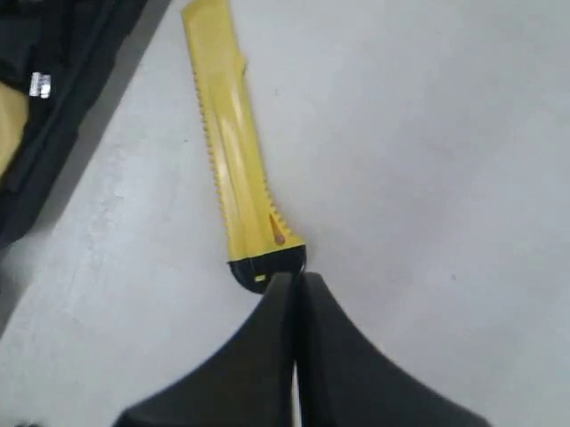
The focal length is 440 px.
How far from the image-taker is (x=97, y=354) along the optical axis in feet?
0.721

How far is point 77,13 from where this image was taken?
0.187m

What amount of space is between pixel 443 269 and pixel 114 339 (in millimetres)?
170

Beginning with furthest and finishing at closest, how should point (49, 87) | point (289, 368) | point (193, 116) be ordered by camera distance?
point (193, 116)
point (49, 87)
point (289, 368)

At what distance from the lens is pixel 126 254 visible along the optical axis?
21.8 cm

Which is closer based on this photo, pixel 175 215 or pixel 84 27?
pixel 84 27

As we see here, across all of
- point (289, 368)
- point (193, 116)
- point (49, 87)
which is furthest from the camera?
point (193, 116)

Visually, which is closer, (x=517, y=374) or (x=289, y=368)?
(x=289, y=368)

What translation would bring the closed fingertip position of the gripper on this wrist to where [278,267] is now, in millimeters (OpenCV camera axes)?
(-4, 0, 88)

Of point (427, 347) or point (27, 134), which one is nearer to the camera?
point (27, 134)

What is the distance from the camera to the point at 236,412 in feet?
0.181

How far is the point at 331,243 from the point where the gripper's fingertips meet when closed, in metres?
0.107

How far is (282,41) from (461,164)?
0.110 metres

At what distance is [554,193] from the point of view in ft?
0.757

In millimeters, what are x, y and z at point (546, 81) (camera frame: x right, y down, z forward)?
(135, -59, 228)

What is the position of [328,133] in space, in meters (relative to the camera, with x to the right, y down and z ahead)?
(0.022, -0.031, 0.222)

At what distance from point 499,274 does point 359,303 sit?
7.5 cm

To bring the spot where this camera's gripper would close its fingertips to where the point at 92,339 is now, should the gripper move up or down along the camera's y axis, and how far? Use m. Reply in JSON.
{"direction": "down", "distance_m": 0.037}

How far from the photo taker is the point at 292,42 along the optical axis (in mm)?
219

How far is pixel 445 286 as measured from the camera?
229mm

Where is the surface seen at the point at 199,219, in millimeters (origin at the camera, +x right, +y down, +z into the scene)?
(-43, 12, 219)

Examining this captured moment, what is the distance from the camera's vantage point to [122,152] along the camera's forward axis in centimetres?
21.6

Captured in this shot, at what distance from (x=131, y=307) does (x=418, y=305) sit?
5.73 inches

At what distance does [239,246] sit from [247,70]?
8.7 cm

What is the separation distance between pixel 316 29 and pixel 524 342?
195mm

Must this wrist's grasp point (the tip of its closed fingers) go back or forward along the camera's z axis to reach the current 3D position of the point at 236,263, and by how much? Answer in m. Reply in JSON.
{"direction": "forward", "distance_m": 0.086}

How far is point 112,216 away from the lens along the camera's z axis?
21.7 cm
